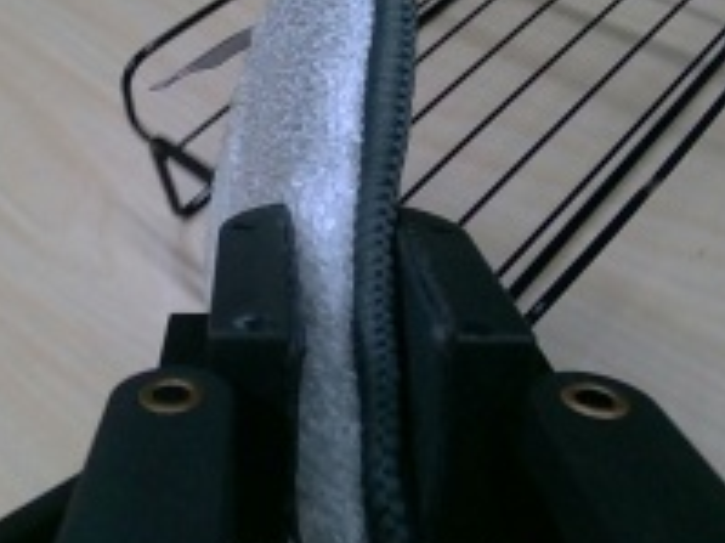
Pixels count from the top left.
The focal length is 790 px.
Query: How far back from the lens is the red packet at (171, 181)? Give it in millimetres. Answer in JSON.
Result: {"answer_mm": null}
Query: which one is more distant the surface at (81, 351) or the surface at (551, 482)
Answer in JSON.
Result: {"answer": "surface at (81, 351)"}
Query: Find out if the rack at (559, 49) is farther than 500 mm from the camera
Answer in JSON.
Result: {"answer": false}
